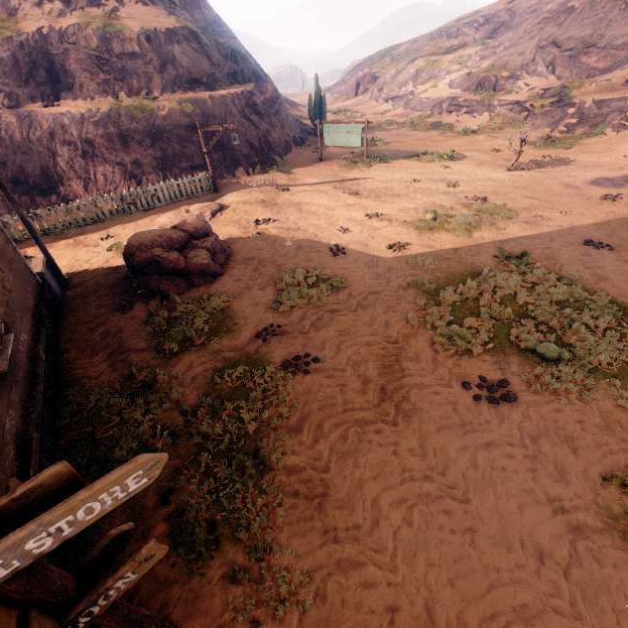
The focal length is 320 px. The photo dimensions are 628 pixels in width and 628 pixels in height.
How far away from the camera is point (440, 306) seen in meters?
7.77

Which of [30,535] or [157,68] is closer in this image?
[30,535]

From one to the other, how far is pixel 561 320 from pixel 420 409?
13.5ft

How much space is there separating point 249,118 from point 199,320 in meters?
16.2

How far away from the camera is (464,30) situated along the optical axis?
4201 cm

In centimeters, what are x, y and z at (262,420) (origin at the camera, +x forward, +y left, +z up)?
(542, 88, -181)

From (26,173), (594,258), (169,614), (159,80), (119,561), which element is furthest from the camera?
(159,80)

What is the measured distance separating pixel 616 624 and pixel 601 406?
315cm

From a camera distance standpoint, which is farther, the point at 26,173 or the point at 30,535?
the point at 26,173

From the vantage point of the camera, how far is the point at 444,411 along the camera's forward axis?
5511mm

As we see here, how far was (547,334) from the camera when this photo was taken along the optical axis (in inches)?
266

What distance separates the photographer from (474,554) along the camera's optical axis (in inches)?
156

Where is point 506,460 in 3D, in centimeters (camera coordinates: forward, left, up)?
(482, -292, -223)

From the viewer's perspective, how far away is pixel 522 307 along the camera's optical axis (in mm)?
7588

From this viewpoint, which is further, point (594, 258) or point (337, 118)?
point (337, 118)

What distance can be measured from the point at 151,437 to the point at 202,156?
1537 cm

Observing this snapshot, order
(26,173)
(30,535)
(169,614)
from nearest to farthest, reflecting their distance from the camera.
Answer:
(30,535) < (169,614) < (26,173)

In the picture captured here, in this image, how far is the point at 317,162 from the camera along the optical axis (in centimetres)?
1947

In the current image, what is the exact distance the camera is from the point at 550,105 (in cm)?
2211

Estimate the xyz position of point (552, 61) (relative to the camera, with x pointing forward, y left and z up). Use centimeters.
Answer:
(2575, -1941, 2061)

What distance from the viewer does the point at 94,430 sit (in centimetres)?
544

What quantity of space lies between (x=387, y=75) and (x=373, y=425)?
1968 inches

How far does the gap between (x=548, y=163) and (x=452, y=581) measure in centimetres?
1957
